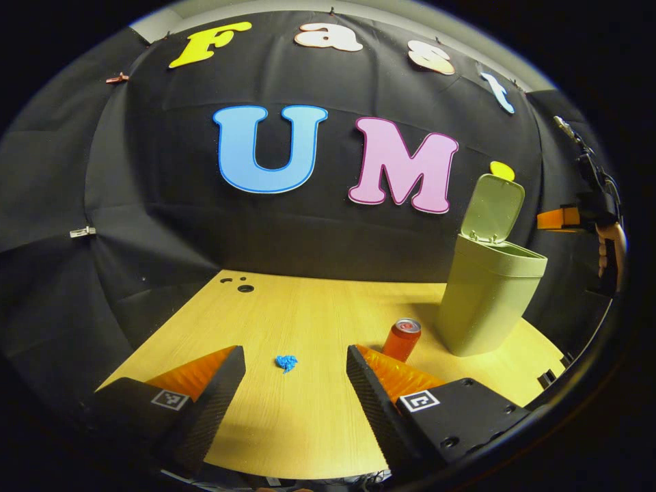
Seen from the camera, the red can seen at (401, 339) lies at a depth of 35.6 cm.
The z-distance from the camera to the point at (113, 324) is 39.7 cm.
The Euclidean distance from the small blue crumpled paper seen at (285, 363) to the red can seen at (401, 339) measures 22.1 cm.
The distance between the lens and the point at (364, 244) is 70.7 cm.
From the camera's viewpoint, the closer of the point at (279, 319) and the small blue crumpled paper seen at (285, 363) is the small blue crumpled paper seen at (285, 363).
